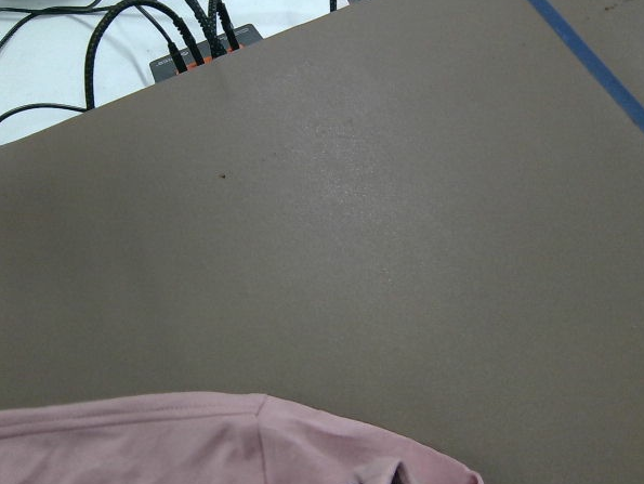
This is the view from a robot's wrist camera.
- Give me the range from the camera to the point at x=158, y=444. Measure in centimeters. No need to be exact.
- Its depth is about 22 cm.
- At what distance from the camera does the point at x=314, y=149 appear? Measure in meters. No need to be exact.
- Somewhere near 0.27 m.
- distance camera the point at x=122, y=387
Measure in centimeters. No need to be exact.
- Depth: 23 cm.
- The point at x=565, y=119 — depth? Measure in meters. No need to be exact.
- About 0.27 m from the camera.
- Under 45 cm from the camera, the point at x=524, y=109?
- Yes.
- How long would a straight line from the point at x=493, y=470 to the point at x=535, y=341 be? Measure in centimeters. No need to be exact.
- The distance is about 6 cm.
